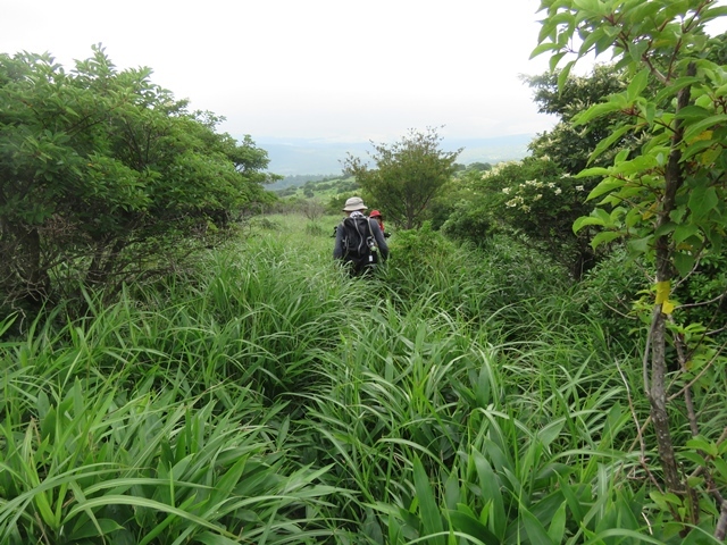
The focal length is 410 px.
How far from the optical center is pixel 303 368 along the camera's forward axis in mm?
2562

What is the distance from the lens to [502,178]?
5.57 metres

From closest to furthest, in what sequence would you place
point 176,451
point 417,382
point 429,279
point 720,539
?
point 720,539 < point 176,451 < point 417,382 < point 429,279

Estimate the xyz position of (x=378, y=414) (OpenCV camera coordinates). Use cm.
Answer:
(7, 67, 191)

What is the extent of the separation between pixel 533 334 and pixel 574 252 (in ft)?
6.26

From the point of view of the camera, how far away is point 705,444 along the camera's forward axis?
104 centimetres

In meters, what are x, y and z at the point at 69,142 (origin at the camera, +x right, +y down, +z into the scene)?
(-1.87, -0.83, 2.60)

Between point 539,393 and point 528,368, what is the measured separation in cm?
31

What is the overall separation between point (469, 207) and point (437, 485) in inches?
245

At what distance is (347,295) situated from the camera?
3.43m

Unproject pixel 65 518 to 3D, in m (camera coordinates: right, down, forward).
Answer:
(-0.86, 0.71, 1.18)

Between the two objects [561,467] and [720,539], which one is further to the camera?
[561,467]

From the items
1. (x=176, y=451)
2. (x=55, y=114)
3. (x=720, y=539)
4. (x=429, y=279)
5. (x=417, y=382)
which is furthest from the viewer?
(x=429, y=279)

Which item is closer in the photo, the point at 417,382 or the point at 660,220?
the point at 660,220

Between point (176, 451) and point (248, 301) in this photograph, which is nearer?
point (176, 451)

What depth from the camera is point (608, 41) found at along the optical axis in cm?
100

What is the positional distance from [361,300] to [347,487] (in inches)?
86.0

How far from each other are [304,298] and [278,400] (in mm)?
923

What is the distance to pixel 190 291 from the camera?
10.5 ft

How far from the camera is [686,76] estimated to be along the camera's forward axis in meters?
1.01

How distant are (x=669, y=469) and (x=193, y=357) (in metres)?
2.33

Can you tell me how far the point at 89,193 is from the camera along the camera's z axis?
257cm

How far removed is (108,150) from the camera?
2.81 meters
